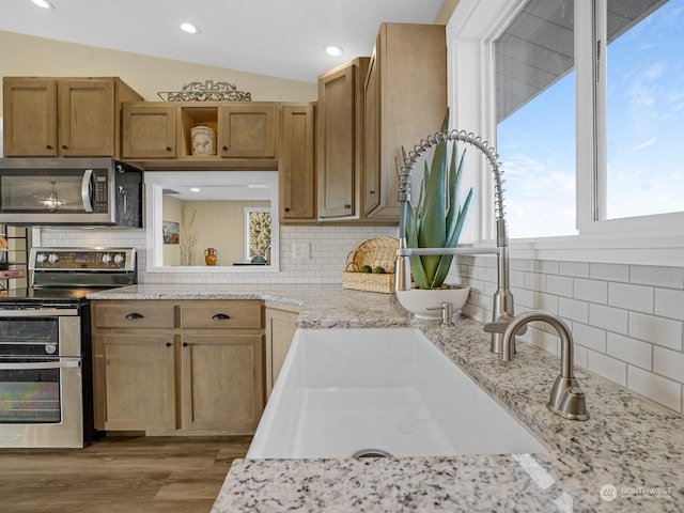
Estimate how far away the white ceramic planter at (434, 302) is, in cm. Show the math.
Endpoints: (396, 296), (470, 291)
True size ≈ 25.8 cm
Size in the image = √((470 - 396)² + (296 - 291)²) = 74 px
Focal length ≈ 390 px
Distance = focal length · true size / size in the image = 390 · 25.8 / 74 = 136.0 cm
